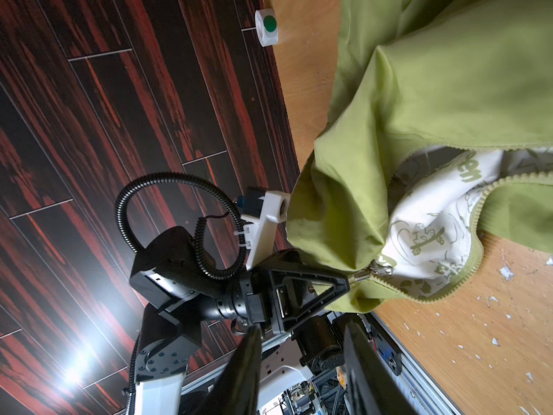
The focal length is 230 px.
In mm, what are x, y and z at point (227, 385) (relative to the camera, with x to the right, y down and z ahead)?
(-13, 46, 66)

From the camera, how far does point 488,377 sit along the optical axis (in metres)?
0.221

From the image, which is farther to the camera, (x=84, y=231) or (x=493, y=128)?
(x=84, y=231)

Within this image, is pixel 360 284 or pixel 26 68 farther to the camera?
pixel 26 68

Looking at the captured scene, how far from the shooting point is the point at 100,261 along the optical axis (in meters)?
0.606

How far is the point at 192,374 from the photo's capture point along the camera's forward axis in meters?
0.767

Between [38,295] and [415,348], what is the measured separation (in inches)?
31.32

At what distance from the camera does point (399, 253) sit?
0.195 meters

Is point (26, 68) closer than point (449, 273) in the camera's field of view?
No

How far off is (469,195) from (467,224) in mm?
25

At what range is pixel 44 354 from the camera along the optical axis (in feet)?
2.094

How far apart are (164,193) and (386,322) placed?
55.8cm

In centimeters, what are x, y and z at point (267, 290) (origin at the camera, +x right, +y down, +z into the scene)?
(-0.7, 7.8, 23.5)

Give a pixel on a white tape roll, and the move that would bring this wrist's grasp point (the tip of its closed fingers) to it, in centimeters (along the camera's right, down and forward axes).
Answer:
[266, 23], offset (-2.5, -36.7, 33.1)

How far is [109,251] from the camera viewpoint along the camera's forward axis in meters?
0.604

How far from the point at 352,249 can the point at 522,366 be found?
0.180 metres

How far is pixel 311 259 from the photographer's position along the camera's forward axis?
0.210 metres

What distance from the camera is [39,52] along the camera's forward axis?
46.5cm
